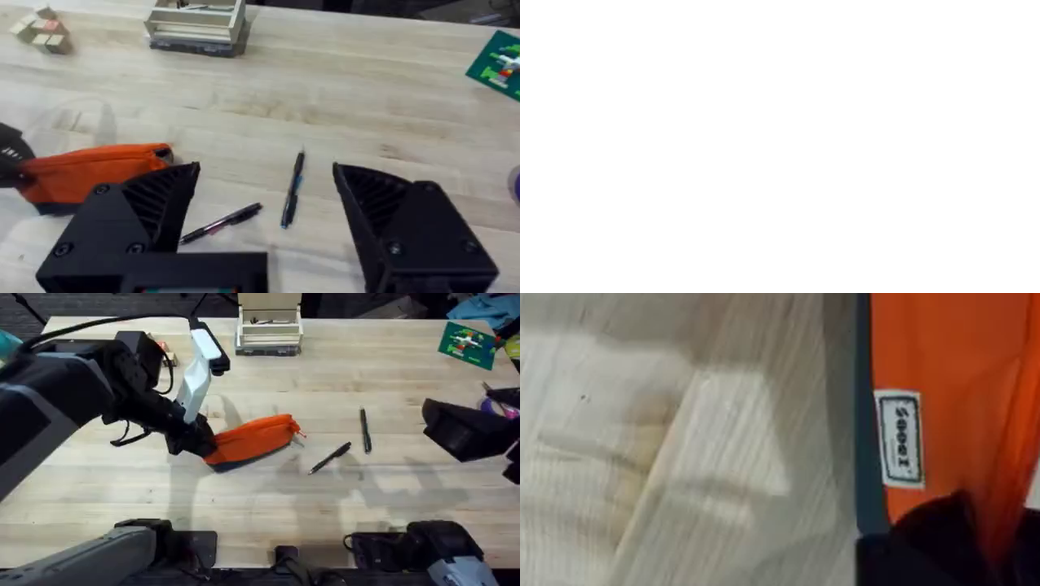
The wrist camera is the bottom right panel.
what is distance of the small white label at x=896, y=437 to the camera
203 millimetres
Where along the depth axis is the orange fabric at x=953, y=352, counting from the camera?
185 millimetres
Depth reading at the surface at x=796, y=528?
259 millimetres
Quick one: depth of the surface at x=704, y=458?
252 millimetres
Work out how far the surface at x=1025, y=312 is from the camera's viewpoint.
171 millimetres
